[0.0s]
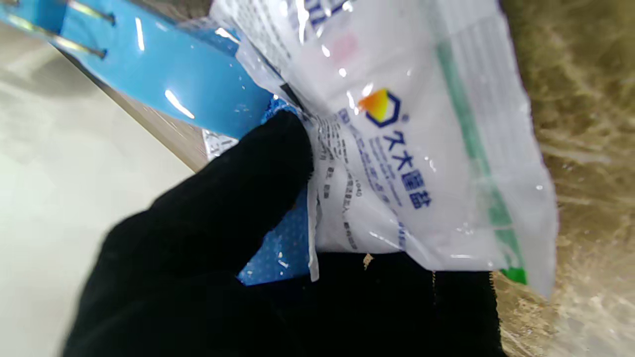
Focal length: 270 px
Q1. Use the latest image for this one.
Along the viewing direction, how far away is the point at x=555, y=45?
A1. approx. 6.1 centimeters

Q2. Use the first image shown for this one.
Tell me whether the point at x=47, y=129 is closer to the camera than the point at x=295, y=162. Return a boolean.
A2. false

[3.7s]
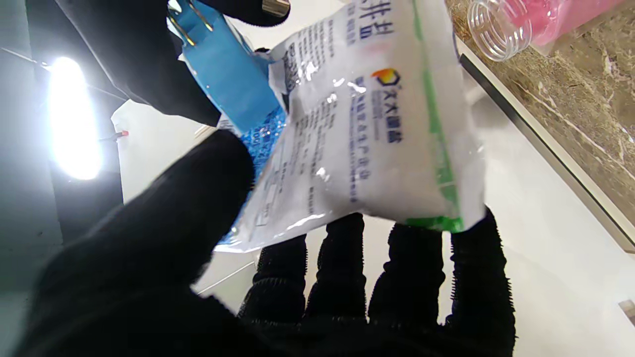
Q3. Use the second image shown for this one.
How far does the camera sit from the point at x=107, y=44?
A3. approx. 15.1 centimeters

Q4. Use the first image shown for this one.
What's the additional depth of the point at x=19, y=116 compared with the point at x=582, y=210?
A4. approx. 35.1 centimeters

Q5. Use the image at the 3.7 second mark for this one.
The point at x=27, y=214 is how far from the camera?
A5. approx. 170.6 centimeters

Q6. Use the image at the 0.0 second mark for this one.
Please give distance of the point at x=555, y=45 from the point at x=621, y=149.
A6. approx. 3.2 centimeters

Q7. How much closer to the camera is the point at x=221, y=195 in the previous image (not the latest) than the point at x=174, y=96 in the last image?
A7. 10.6 centimeters

